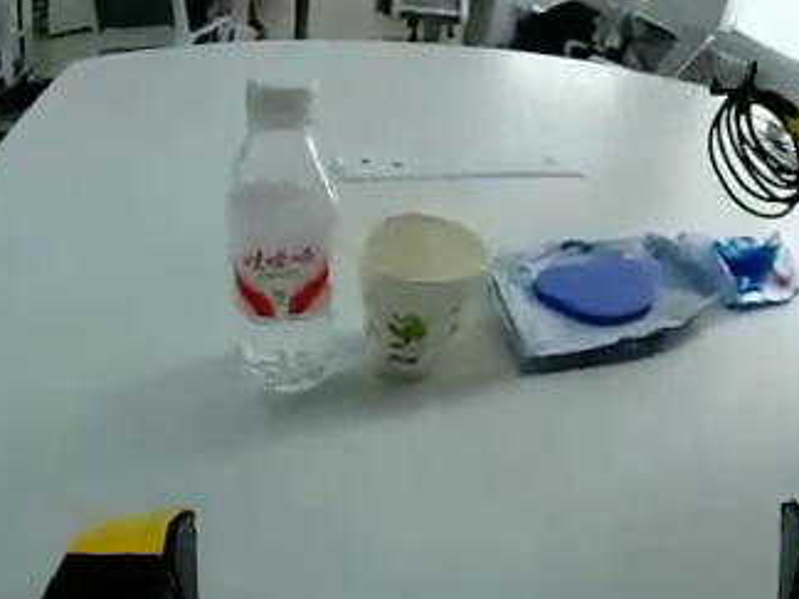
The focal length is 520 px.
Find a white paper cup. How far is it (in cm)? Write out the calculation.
Location: (425, 264)
Edge pixels: (425, 215), (425, 370)
Size in the image = 370 - 215 = 155 px
True size ≈ 9.2 cm
Depth = focal length × true size / size in the image = 520 × 9.2 / 155 = 30.9 cm
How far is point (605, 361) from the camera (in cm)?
36.2
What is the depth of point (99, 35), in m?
1.451
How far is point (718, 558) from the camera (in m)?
0.247
